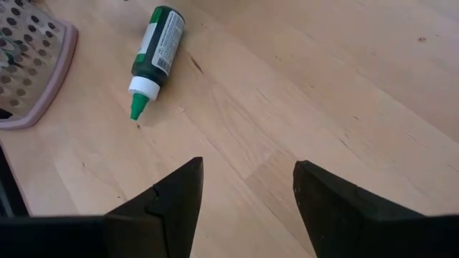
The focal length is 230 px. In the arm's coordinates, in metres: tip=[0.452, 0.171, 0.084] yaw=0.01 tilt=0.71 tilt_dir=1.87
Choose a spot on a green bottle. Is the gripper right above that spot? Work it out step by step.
Green bottle: pixel (155, 56)
Where the gripper would land: (268, 183)
Gap right in the picture ≈ -0.099 m
Gap up in the picture ≈ 0.118 m
Picture right, in the arm's axes = (cos(yaw), sin(yaw)) = (cos(0.01), sin(0.01)) = (1.000, 0.010)
Picture up, in the arm's axes = (-sin(yaw), cos(yaw)) = (-0.010, 1.000)
Move = gap right × picture right + gap up × picture up = -0.099 × (1.000, 0.010) + 0.118 × (-0.010, 1.000) = (-0.100, 0.117) m
Goal = tip + move = (0.452, 0.171) + (-0.100, 0.117) = (0.352, 0.288) m
Length of the move = √((-0.100)² + 0.117²) = 0.154 m
Lined up (within 0.02 m)? 0.154 ≥ 0.02, so no
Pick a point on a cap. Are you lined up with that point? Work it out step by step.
Cap: pixel (144, 88)
Where the gripper would land: (268, 183)
Gap right in the picture ≈ -0.109 m
Gap up in the picture ≈ 0.087 m
Picture right, in the arm's axes = (cos(yaw), sin(yaw)) = (cos(0.01), sin(0.01)) = (1.000, 0.010)
Picture up, in the arm's axes = (-sin(yaw), cos(yaw)) = (-0.010, 1.000)
Move = gap right × picture right + gap up × picture up = -0.109 × (1.000, 0.010) + 0.087 × (-0.010, 1.000) = (-0.110, 0.086) m
Goal = tip + move = (0.452, 0.171) + (-0.110, 0.086) = (0.342, 0.257) m
Length of the move = √((-0.110)² + 0.086²) = 0.140 m
Lined up (within 0.02 m)? 0.140 ≥ 0.02, so no
